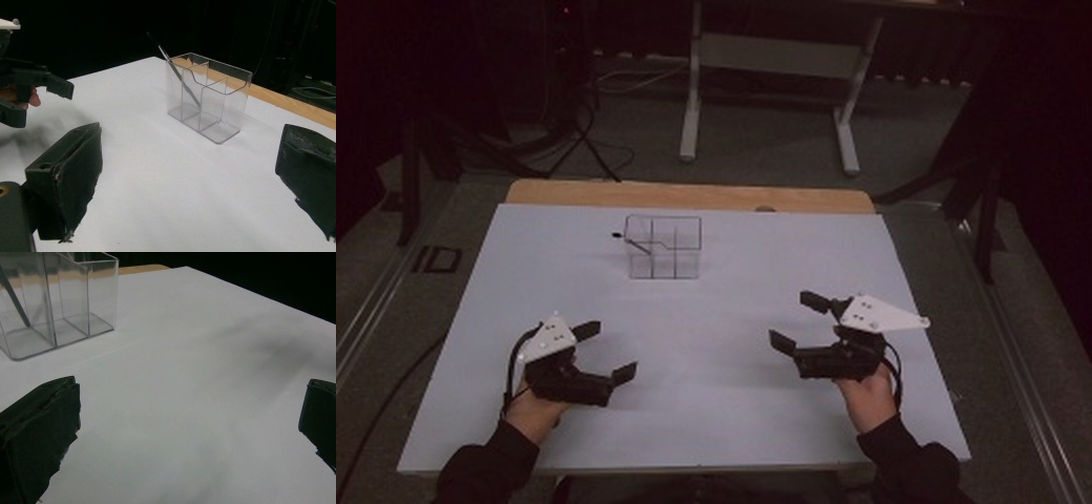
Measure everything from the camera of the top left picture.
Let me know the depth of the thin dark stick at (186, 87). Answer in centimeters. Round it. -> The distance from the camera to the thin dark stick at (186, 87) is 35 cm.
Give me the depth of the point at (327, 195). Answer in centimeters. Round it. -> The point at (327, 195) is at a depth of 7 cm.
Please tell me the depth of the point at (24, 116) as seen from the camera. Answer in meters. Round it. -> From where the picture was taken, the point at (24, 116) is about 0.23 m away.
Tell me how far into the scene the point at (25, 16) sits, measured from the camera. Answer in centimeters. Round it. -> The distance from the camera to the point at (25, 16) is 85 cm.
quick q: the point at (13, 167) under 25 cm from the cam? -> nope
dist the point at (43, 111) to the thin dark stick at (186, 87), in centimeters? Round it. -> The 3D distance between the point at (43, 111) and the thin dark stick at (186, 87) comes to 28 cm.
